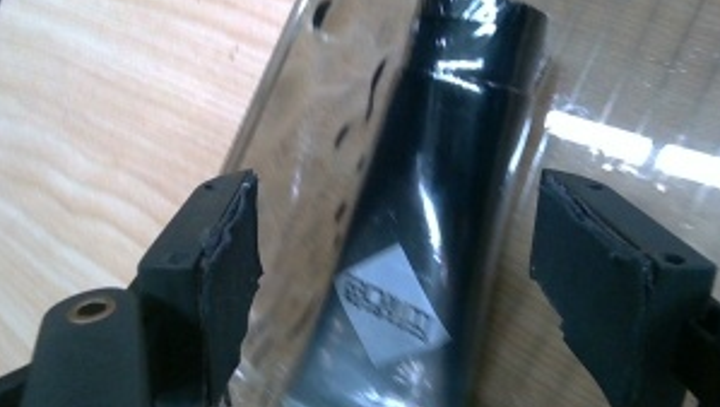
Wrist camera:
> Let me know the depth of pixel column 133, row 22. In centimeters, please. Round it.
24
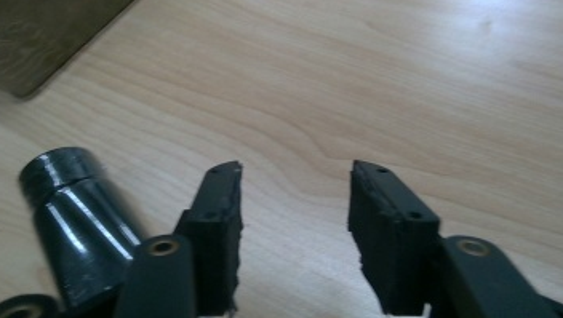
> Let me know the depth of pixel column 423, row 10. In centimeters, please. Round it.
24
